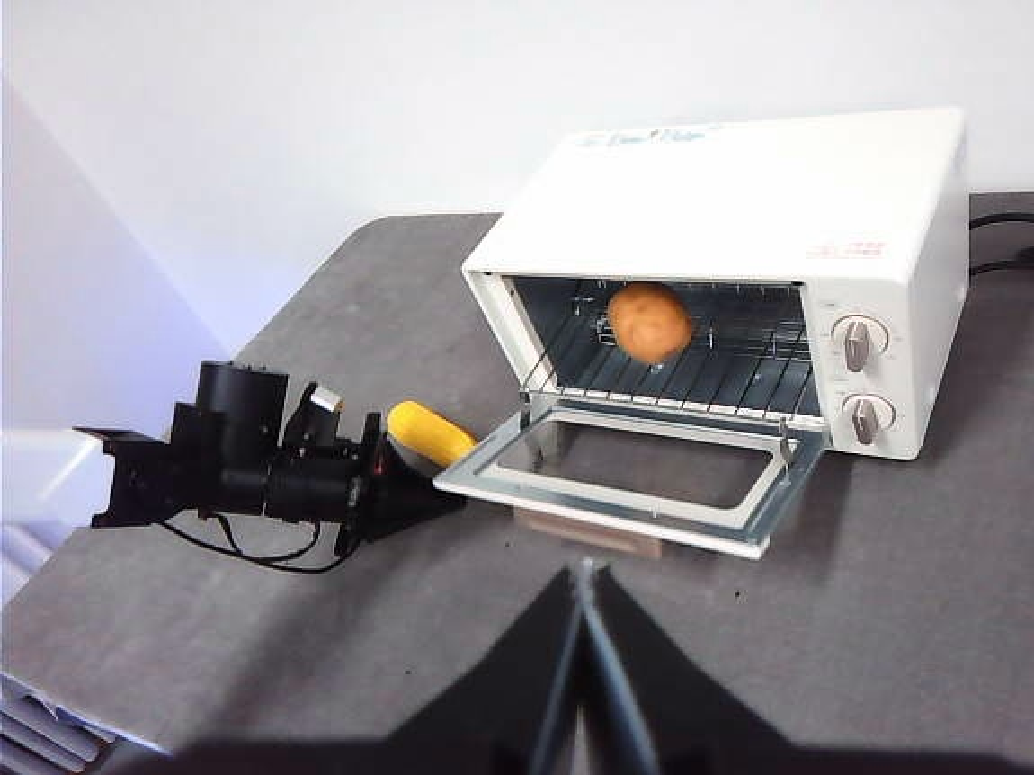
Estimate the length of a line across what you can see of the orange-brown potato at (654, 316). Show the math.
Physical span ≈ 6.0 cm
Edge pixels: (617, 341), (679, 300)
Span in the image = √((679 - 617)² + (341 - 300)²) = 74 px
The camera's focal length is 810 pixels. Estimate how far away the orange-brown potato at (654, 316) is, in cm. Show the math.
Depth = focal length × physical span / span in the image = 810 × 6.0 / 74 = 65.7 cm
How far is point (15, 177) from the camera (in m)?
1.431
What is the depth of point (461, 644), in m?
0.669
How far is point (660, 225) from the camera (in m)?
0.629
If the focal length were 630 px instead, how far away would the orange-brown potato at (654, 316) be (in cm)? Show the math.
Depth = focal length × physical span / span in the image = 630 × 6.0 / 74 = 51.1 cm
